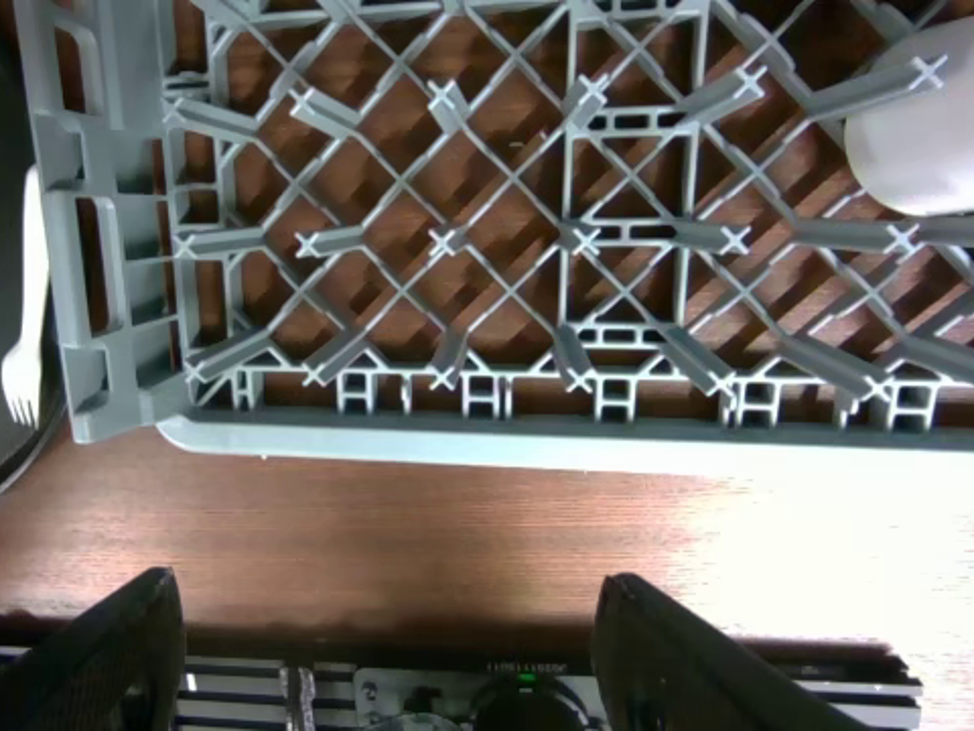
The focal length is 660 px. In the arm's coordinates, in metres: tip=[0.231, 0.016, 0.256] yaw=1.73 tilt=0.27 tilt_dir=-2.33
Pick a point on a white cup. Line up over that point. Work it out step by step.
White cup: pixel (954, 130)
Spot straight below the gripper: (475, 328)
Gap right in the picture ≈ 0.161 m
Gap up in the picture ≈ 0.086 m
Picture right, in the arm's axes = (cos(yaw), sin(yaw)) = (cos(1.73), sin(1.73)) = (-0.159, 0.987)
Picture up, in the arm's axes = (-sin(yaw), cos(yaw)) = (-0.987, -0.159)
Move = gap right × picture right + gap up × picture up = 0.161 × (-0.159, 0.987) + 0.086 × (-0.987, -0.159) = (-0.110, 0.145) m
Target = tip + move = (0.231, 0.016) + (-0.110, 0.145) = (0.121, 0.161) m
Distance to move = √((-0.110)² + 0.145²) = 0.182 m
Lined up before the move (within 0.02 m)? 0.182 ≥ 0.02, so no
